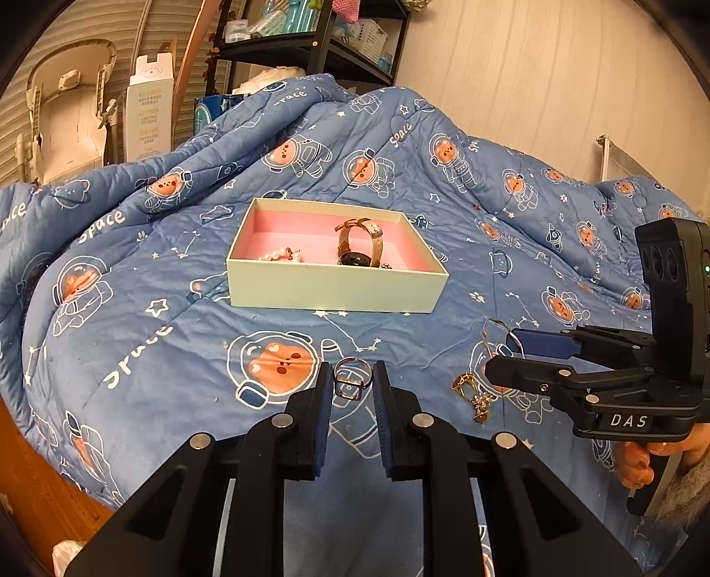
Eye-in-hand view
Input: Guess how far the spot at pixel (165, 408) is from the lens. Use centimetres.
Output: Somewhere near 13.2 cm.
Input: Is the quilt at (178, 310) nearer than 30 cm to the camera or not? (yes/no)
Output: Yes.
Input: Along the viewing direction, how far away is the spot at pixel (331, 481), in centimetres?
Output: It's 12.7 cm away.
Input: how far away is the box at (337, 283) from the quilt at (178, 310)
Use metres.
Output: Just about 0.145 m.
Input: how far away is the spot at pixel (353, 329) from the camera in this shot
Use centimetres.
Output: Approximately 23.4 cm.
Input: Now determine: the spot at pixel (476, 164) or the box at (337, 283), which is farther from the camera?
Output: The spot at pixel (476, 164), it's more distant.
